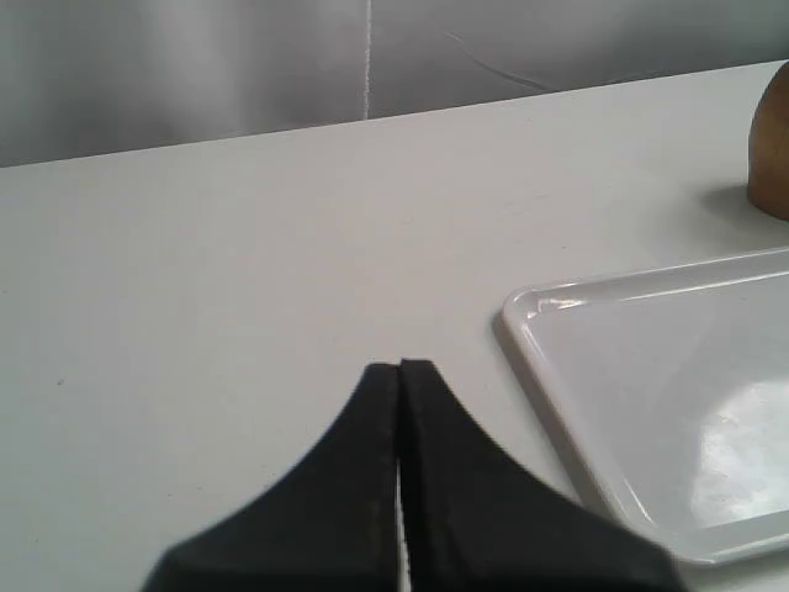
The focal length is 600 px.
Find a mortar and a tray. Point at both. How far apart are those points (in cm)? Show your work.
Mortar: pixel (774, 146), depth ≈ 41.3 cm
Tray: pixel (523, 323), depth ≈ 36.3 cm
Offset in the image plane ≈ 21.3 cm
Depth offset = 41.3 - 36.3 = 5.0 cm
Distance = √(offset in the image plane² + depth offset²) = √(21.3² + 5.0²) = 21.9 cm
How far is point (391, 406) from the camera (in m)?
0.096
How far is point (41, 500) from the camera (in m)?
0.362
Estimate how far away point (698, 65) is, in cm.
71.2
